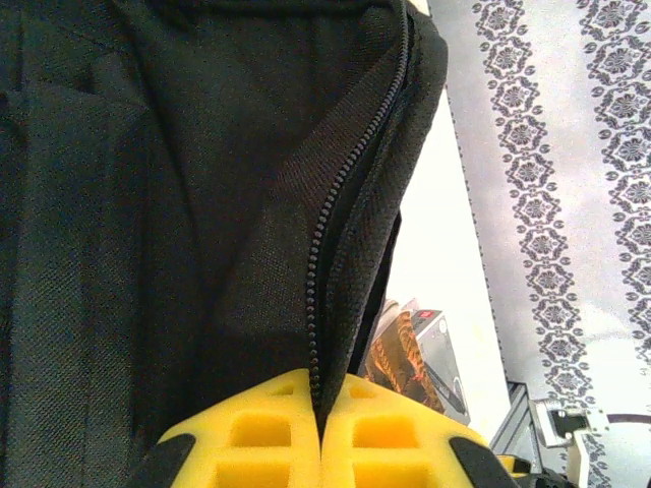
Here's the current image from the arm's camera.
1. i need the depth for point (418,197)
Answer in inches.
20.4
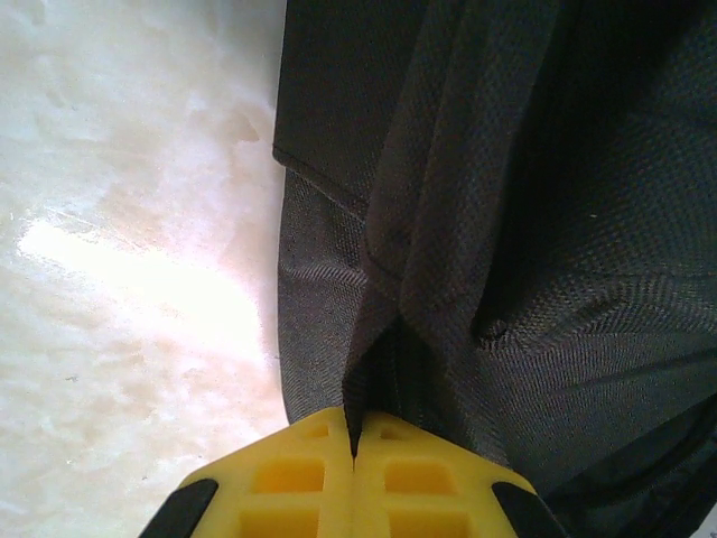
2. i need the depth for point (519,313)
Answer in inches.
3.5
